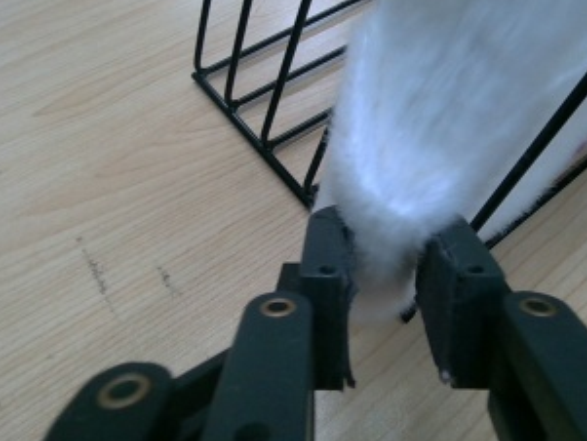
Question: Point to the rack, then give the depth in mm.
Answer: (258, 90), 210 millimetres

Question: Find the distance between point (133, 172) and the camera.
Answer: 196 millimetres from the camera.

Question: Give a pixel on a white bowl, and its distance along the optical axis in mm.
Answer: No white bowl in view, so I can't say.

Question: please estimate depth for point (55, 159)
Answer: 204 millimetres or so.

